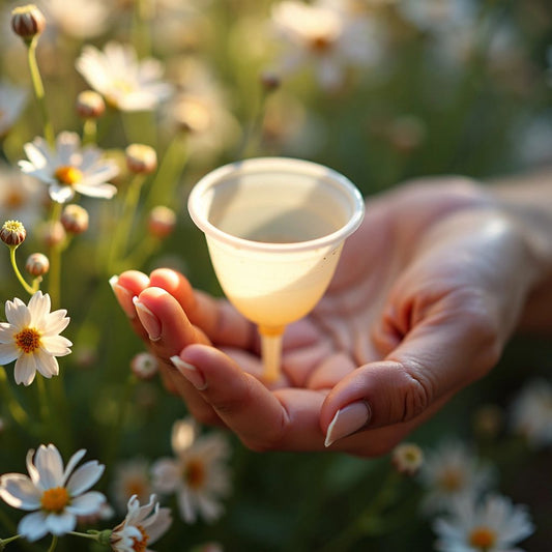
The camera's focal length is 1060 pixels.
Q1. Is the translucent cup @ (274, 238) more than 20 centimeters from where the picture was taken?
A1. Yep

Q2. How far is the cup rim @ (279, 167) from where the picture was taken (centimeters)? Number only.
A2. 29

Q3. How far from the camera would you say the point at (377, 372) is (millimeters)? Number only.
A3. 256

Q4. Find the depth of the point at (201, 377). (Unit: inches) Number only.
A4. 10

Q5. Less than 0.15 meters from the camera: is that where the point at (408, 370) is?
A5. Nope

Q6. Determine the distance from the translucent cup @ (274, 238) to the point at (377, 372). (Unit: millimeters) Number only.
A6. 59

